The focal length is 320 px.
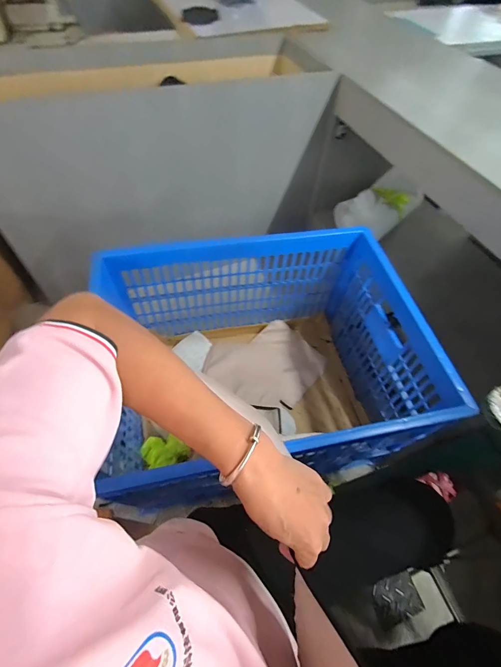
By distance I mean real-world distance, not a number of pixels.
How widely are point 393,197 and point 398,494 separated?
1300 millimetres

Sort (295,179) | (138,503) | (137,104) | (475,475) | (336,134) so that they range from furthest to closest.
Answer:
(295,179)
(336,134)
(137,104)
(475,475)
(138,503)

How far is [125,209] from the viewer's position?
4.023ft

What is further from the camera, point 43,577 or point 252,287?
point 252,287

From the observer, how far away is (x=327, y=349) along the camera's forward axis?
4.244ft

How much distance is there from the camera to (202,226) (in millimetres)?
1347

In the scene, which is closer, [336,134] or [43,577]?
[43,577]

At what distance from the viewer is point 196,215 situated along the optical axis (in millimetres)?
1317

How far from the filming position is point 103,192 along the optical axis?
3.828ft

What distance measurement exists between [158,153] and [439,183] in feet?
3.787

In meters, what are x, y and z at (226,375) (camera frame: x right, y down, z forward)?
(-0.088, 0.155, 1.200)

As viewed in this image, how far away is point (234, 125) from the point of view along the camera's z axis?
3.770 ft

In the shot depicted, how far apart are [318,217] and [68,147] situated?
1.115 meters

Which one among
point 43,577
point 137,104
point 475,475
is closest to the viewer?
point 43,577

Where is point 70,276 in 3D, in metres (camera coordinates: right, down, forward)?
(-0.680, -0.215, 1.218)

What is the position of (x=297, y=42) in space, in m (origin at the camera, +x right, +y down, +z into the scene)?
(0.185, -1.144, 1.271)

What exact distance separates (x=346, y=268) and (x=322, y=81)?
2.024 ft

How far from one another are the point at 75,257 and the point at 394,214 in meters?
1.254

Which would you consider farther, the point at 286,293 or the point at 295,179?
the point at 295,179

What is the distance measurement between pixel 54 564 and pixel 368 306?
100.7 centimetres

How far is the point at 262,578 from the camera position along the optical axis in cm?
40.8

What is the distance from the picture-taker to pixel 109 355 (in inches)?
10.71

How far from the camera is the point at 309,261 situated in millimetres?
1055
